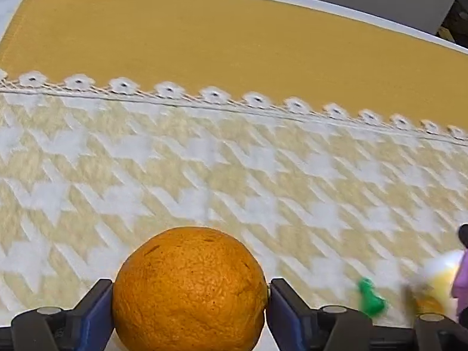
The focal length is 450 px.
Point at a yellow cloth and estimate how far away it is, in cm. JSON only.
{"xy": [104, 27], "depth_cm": 37.6}
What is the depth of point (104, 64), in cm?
34.6
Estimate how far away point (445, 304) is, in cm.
23.0
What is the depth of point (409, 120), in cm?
38.1
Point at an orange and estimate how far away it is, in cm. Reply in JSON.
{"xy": [190, 294], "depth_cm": 12.6}
